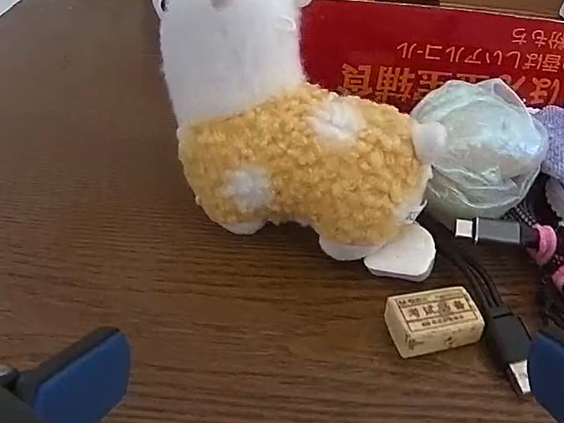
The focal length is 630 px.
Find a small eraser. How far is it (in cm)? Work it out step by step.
Location: (432, 321)
Edges: (387, 330), (480, 310)
Apparent size = √((480 - 387)² + (330 - 310)²) = 95 px
Actual size ≈ 3.5 cm
Depth = focal length × actual size / apparent size = 630 × 3.5 / 95 = 23.2 cm
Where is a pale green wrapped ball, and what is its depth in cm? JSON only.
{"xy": [481, 149], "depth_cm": 24.2}
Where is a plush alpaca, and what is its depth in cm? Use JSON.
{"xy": [285, 137], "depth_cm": 22.9}
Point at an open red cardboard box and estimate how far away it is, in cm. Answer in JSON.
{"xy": [503, 51], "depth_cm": 33.3}
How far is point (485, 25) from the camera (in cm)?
32.4
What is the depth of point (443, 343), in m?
0.215
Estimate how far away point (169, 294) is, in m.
0.232
